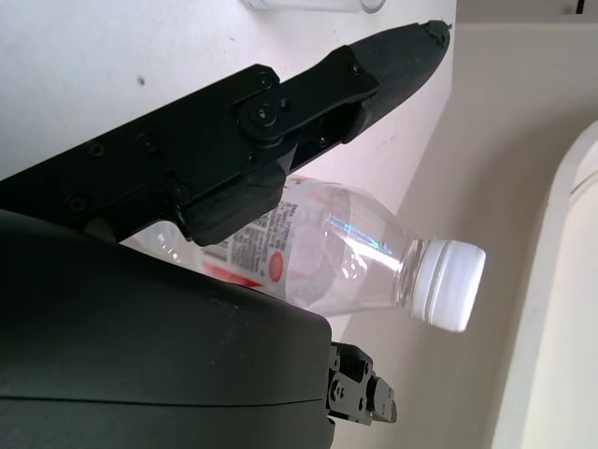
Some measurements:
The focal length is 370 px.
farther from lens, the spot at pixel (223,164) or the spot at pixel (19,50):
the spot at pixel (19,50)
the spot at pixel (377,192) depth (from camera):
23.1 inches
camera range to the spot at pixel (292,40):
11.0 inches
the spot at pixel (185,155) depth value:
3.0 inches
